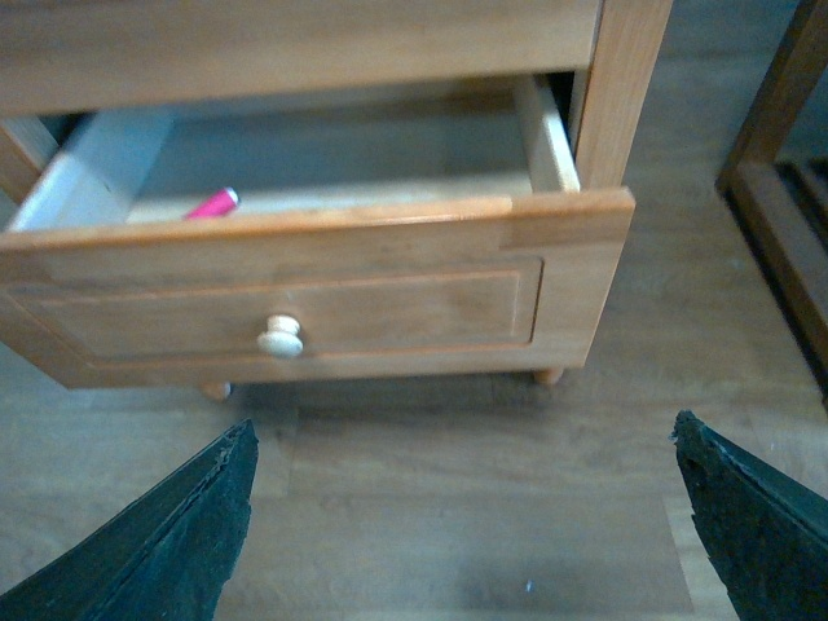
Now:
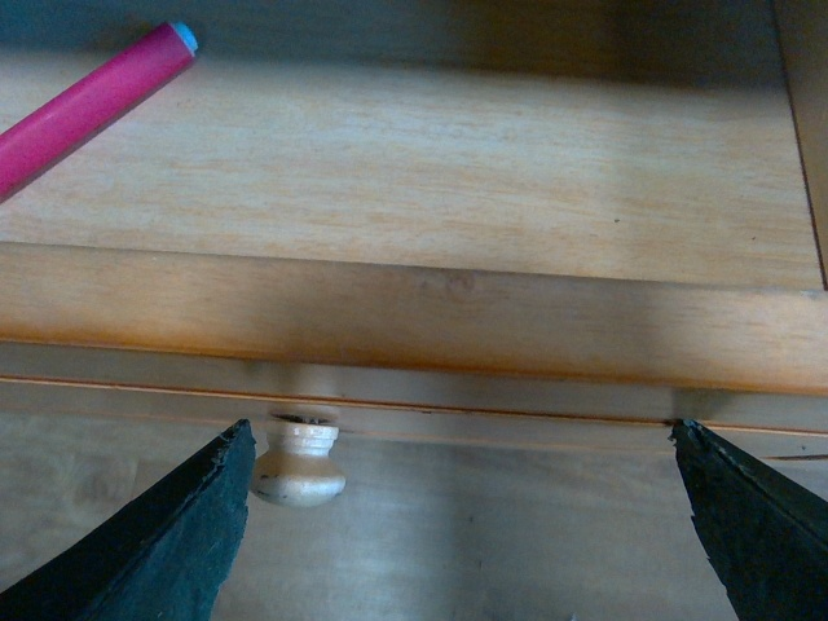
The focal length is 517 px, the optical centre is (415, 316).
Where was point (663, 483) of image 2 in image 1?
[588, 472]
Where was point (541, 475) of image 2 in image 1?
[493, 476]
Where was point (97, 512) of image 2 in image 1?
hidden
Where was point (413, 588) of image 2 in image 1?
[398, 571]
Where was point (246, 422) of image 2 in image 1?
on the gripper
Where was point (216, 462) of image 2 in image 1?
on the gripper
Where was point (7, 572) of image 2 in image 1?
hidden
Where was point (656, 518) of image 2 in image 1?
[587, 499]
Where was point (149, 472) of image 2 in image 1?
hidden
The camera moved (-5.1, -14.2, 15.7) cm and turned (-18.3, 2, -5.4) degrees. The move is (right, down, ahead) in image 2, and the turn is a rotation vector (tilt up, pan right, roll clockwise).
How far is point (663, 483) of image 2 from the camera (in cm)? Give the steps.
In image 1: (588, 472)
Lens distortion: small
Without the rotation = (588, 472) rotated by (18.3, -2, 5.4) degrees = (554, 316)
Shift in y = 316 - 483 = -167 px
Pixels from centre = 316 - 316 = 0 px
Depth = (focal length * move down - pixels from centre * move ahead) / shift = (517 * (-14.2) - 0 * 15.7) / (-167) = (-7341.4 - 0) / (-167) = -7341.4 / (-167) = 44.0 cm
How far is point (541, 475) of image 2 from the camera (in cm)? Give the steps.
In image 1: (493, 476)
Lens distortion: small
Without the rotation = (493, 476) rotated by (18.3, -2, 5.4) degrees = (464, 311)
Shift in y = 311 - 475 = -164 px
Pixels from centre = 311 - 316 = -5 px
Depth = (focal length * move down - pixels from centre * move ahead) / shift = (517 * (-14.2) - (-5) * 15.7) / (-164) = (-7341.4 - (-78.5)) / (-164) = -7262.9 / (-164) = 44.3 cm
